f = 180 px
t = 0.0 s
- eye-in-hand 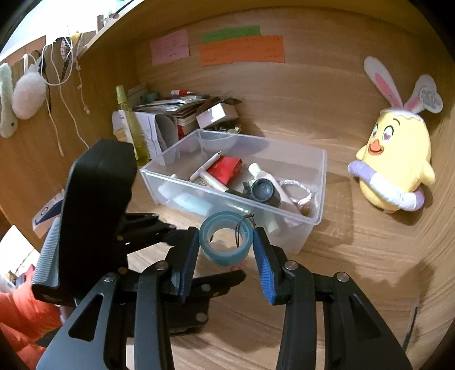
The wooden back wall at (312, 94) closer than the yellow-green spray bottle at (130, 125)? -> Yep
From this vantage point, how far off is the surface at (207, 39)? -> About 306 millimetres
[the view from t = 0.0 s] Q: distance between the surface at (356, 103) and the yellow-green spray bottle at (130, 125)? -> About 505 millimetres
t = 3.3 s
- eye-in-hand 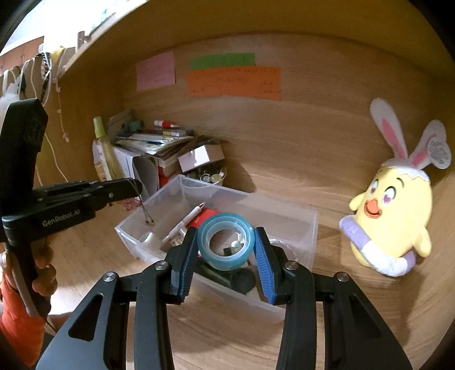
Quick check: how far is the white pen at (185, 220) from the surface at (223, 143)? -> About 190 millimetres
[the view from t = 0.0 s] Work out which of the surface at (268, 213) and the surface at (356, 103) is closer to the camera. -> The surface at (268, 213)
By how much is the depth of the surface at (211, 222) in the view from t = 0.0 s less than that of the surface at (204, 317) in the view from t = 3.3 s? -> 57 millimetres
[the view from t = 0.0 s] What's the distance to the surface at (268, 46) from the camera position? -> About 268 millimetres
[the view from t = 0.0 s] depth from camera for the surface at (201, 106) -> About 347 millimetres
